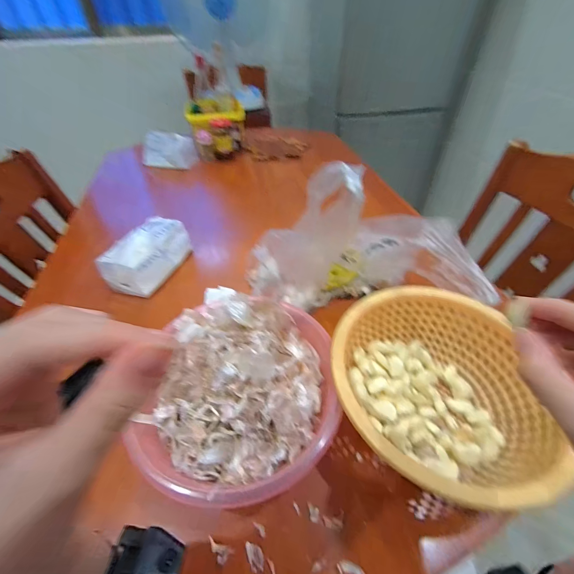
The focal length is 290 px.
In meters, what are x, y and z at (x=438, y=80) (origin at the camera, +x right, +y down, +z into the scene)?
(0.779, -1.061, 1.471)

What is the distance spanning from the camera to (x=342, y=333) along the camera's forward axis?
0.34m

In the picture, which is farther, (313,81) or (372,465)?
(313,81)

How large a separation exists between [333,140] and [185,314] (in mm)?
1029

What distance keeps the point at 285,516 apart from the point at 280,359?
15.9cm

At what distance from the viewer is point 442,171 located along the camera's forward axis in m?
1.59

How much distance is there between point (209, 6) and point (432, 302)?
1486 mm

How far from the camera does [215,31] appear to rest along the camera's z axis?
1.24m

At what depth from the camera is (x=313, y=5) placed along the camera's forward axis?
57.79 inches

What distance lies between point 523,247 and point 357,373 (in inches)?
24.39

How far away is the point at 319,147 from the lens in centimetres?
107.2

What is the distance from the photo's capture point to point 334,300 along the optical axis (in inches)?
20.16

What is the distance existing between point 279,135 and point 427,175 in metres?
1.06

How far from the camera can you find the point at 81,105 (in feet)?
5.30

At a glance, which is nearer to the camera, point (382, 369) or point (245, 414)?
point (245, 414)

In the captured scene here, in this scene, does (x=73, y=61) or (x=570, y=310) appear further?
(x=73, y=61)

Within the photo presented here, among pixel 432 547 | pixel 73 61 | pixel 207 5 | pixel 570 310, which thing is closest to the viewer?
pixel 570 310

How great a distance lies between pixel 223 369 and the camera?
0.33 meters

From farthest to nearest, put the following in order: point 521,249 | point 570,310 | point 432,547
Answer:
point 521,249 → point 432,547 → point 570,310

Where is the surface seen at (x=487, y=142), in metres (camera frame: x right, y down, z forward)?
(0.898, -0.646, 1.279)

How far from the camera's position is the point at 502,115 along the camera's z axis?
47.06 inches

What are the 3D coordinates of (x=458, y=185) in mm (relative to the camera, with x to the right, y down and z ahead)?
(886, -527, 1479)

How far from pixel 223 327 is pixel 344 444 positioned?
0.21 metres
